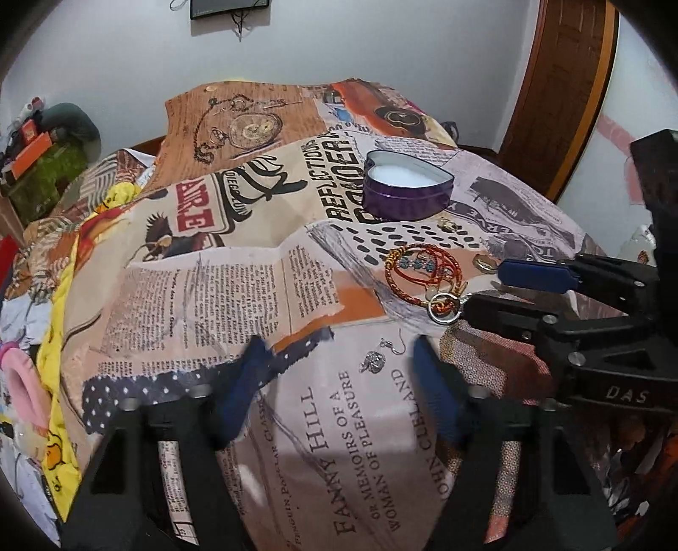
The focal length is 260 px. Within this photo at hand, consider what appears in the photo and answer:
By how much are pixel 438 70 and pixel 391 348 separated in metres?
1.857

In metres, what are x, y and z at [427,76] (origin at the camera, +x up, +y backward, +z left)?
(1.272, -1.264, -0.570)

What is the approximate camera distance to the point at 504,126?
1622 millimetres

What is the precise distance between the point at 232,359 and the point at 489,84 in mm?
2243

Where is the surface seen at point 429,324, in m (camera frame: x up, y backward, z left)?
(-0.030, -0.148, -0.053)

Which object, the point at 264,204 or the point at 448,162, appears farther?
the point at 448,162

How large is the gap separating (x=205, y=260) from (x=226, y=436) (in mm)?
157

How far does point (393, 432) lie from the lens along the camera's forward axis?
0.343 ft

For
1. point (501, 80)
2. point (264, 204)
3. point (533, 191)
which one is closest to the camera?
point (264, 204)

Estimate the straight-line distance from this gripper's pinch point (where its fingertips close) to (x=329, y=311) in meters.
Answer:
0.024

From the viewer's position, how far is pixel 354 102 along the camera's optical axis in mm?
675

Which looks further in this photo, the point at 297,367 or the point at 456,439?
the point at 297,367

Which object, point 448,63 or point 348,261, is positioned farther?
point 448,63

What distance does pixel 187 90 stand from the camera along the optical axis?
0.954 metres

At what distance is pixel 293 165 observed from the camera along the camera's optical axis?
0.295 meters

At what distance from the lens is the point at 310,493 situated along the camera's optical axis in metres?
0.091

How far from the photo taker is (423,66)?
1199 millimetres

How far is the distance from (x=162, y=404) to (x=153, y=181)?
0.551 meters

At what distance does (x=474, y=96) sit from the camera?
4.663 feet

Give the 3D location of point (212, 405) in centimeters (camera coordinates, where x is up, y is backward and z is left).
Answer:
(-4.3, -7.0, 4.2)

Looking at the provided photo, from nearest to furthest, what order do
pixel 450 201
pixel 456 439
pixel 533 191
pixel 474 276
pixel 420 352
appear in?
pixel 456 439
pixel 420 352
pixel 474 276
pixel 450 201
pixel 533 191

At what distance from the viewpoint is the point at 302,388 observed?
0.125 m

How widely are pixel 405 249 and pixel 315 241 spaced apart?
0.070 metres

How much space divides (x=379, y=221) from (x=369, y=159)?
3.20 inches

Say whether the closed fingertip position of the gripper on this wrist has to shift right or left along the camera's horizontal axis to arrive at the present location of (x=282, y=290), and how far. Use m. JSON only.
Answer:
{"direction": "left", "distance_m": 0.040}

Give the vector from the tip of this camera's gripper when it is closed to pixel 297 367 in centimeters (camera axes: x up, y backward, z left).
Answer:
(-1.6, -0.4, 2.3)

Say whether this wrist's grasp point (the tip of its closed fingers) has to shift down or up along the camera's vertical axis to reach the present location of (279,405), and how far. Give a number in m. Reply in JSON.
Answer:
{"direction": "down", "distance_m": 0.035}
